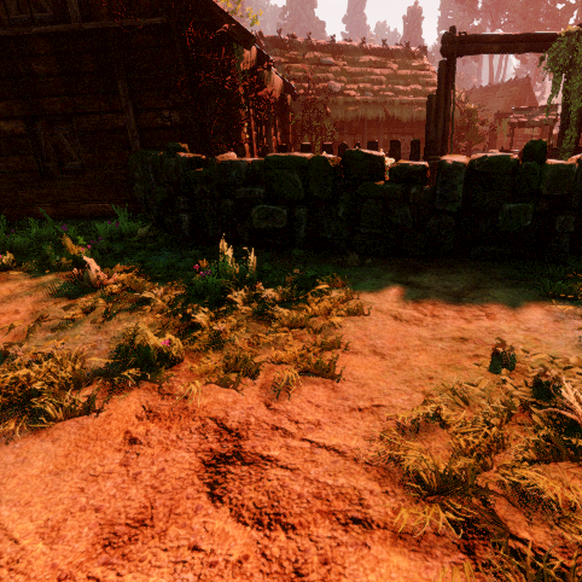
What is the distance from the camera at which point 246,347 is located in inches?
107

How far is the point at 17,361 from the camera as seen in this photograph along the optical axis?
108 inches

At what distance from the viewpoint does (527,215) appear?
3586 millimetres

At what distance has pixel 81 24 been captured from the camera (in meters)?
8.41

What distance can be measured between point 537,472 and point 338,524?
2.80 feet

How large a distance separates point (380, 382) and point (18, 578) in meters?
1.74

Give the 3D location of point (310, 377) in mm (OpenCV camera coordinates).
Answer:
(131, 536, 2328)

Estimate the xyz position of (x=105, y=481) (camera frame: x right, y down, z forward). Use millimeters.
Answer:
(-804, 840, 1706)

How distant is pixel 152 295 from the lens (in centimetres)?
369

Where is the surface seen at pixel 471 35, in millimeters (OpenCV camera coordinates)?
(4333, -6019, 9339)

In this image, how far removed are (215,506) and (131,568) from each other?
13.1 inches

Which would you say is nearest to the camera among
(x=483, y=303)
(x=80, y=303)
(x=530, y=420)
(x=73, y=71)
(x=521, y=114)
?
(x=530, y=420)

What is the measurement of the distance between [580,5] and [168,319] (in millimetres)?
77632

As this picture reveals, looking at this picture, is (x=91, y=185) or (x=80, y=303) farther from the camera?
(x=91, y=185)

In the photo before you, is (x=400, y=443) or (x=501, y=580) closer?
(x=501, y=580)

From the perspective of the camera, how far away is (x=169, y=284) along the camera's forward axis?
4091mm

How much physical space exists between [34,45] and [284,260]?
8.09 meters

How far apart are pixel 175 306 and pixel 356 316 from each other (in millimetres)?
1598

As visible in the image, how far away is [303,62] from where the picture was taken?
80.0 ft

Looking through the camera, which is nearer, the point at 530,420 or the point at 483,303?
the point at 530,420

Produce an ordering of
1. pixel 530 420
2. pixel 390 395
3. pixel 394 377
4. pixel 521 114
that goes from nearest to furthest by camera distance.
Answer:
pixel 530 420, pixel 390 395, pixel 394 377, pixel 521 114

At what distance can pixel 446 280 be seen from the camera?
3.48 m

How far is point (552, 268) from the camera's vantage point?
3.48 meters
